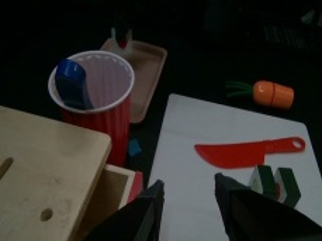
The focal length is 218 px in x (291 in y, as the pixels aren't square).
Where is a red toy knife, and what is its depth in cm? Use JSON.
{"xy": [246, 151], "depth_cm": 35.7}
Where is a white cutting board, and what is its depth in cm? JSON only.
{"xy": [192, 133], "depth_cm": 37.1}
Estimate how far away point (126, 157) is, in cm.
31.5
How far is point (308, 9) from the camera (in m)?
0.654
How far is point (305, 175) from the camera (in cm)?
34.4
